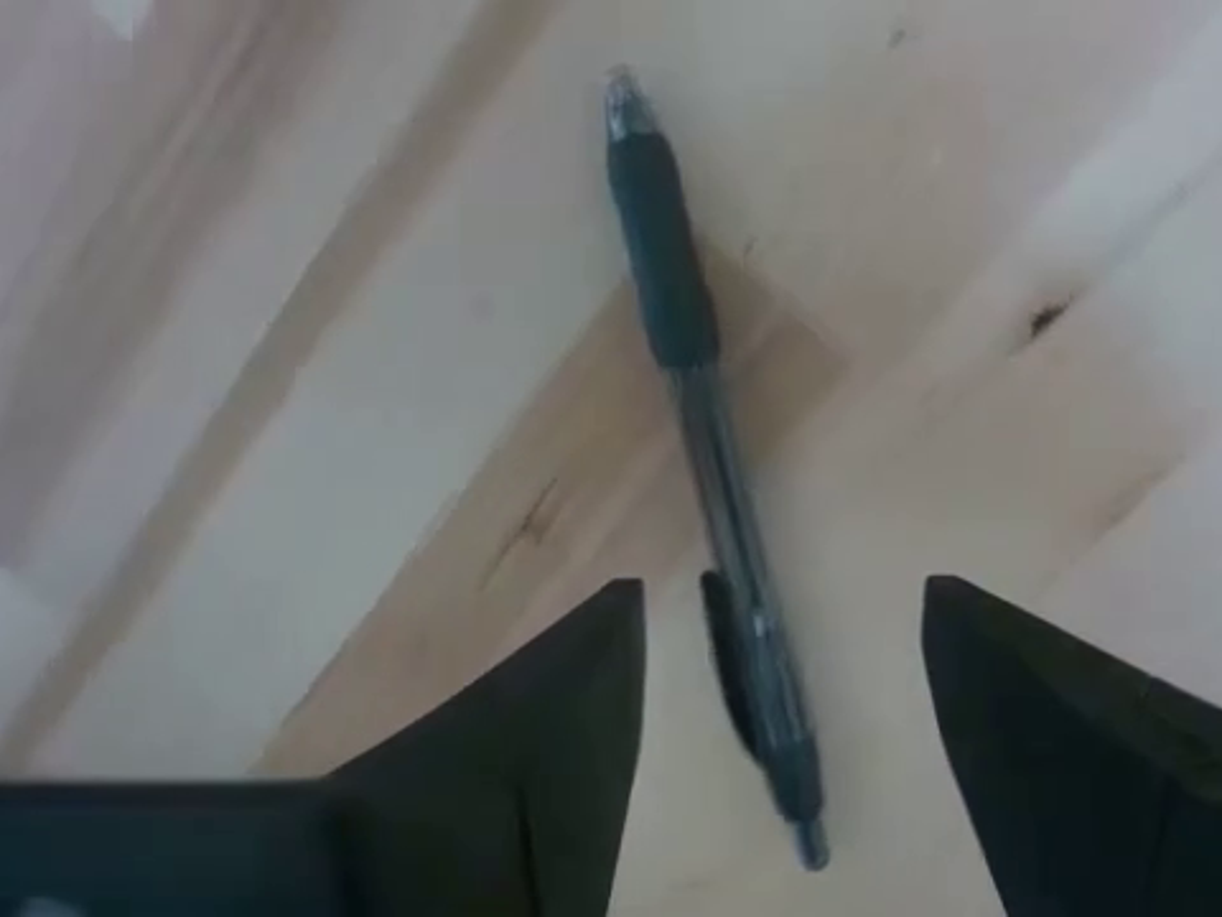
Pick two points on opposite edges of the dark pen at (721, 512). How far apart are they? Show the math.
Real size ≈ 14.8 cm
Endpoints: (616, 67), (805, 868)
Size in the image = √((805 − 616)² + (868 − 67)²) = 823 px
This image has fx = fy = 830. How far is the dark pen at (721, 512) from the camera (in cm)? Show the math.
Distance = focal length × real size / size in the image = 830 × 14.8 / 823 = 14.9 cm
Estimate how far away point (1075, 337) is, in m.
0.13
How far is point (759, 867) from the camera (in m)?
0.16
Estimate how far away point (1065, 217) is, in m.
0.13
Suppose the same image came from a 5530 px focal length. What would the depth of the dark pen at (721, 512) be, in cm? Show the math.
Distance = focal length × real size / size in the image = 5530 × 14.8 / 823 = 99.4 cm
